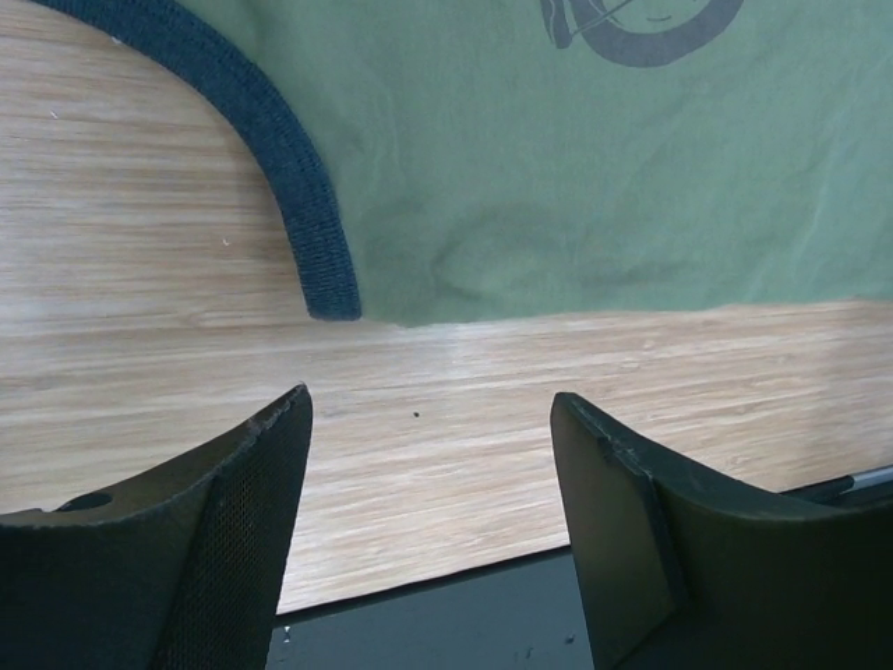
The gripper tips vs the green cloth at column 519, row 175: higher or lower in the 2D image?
lower
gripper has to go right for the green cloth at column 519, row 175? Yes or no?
yes
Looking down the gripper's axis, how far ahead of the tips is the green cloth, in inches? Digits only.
3.7
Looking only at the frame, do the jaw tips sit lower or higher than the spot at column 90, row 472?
higher
